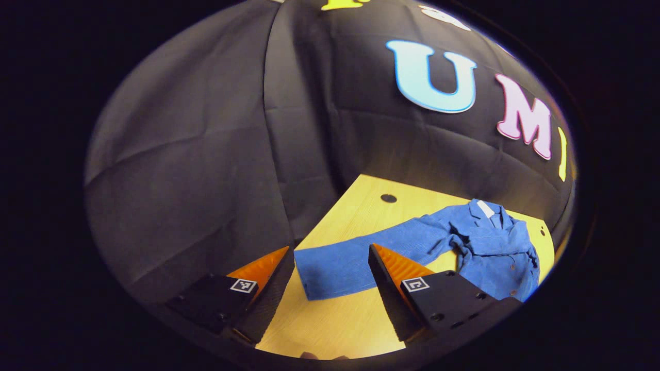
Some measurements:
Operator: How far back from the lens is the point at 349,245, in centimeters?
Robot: 36.0
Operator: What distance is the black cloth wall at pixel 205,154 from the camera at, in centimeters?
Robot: 41.6
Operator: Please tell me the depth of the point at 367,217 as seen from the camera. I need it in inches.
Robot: 18.6
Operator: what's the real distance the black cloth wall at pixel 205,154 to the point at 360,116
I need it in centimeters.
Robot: 58.3
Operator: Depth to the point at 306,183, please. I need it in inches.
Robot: 31.5
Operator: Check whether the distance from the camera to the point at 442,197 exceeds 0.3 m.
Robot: yes
